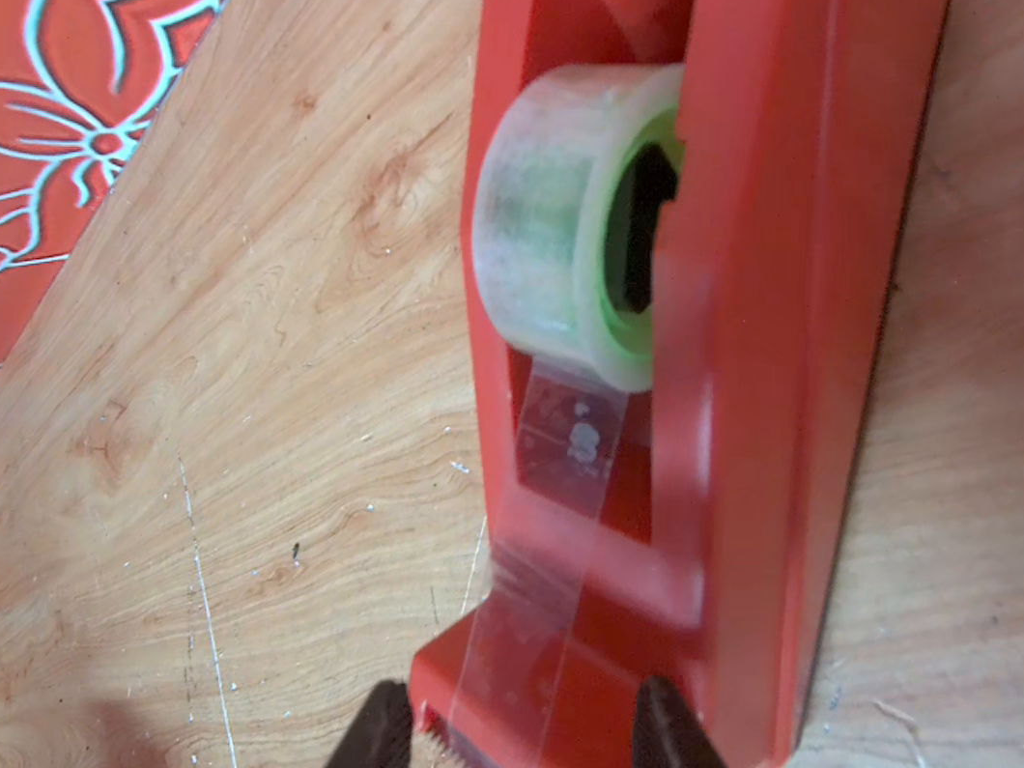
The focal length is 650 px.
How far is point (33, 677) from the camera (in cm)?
55.2
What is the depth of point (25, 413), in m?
0.588
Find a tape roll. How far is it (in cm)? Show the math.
Location: (550, 221)
Edges: (476, 208), (654, 233)
Span in pixels = √((654 - 476)² + (233 - 208)²) = 180 px
True span ≈ 2.6 cm
Distance = focal length · true span / span in pixels = 650 · 2.6 / 180 = 9.4 cm
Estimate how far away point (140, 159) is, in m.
0.403
